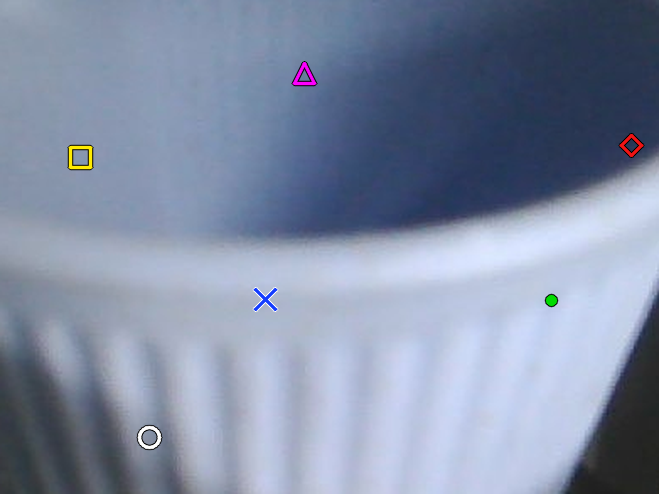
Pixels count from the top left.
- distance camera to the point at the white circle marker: 5.6 cm
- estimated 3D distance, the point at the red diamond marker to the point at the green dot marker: 3.7 cm
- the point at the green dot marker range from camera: 5.5 cm
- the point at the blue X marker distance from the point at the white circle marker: 1.6 cm
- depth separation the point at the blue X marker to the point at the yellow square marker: 6.0 cm
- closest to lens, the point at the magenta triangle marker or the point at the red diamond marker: the point at the red diamond marker
